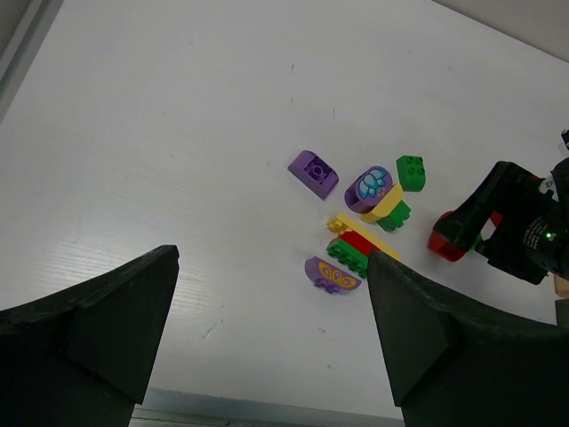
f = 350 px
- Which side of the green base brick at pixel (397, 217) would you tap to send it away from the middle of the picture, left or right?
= left
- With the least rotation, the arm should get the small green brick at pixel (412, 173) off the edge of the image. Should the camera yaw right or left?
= left
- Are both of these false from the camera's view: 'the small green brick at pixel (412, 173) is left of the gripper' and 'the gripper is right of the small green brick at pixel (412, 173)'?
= yes
